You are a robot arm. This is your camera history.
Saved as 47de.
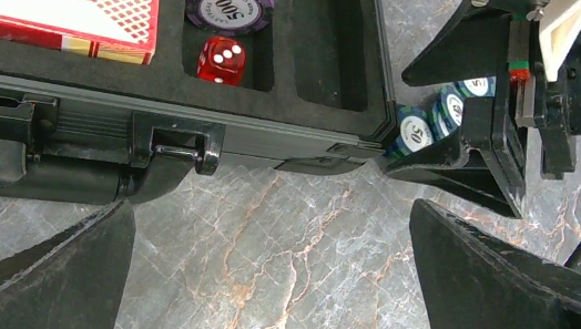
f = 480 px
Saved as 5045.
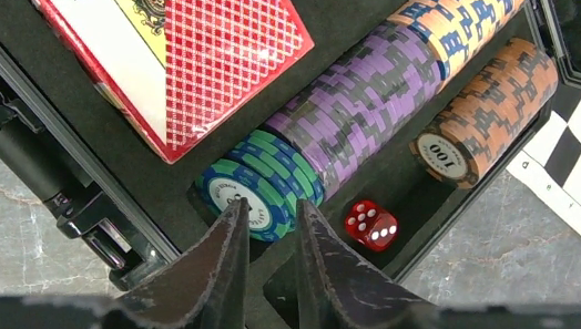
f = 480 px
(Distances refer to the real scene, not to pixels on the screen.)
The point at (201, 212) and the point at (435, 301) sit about 0.224 m from each other.
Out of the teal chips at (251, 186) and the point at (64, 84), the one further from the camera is the teal chips at (251, 186).
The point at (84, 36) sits 0.129 m from the camera.
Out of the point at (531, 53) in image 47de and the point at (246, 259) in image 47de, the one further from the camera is the point at (246, 259) in image 47de.
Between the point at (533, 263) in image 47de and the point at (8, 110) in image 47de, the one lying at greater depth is the point at (8, 110) in image 47de.
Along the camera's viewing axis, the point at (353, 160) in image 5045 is 0.174 m out.
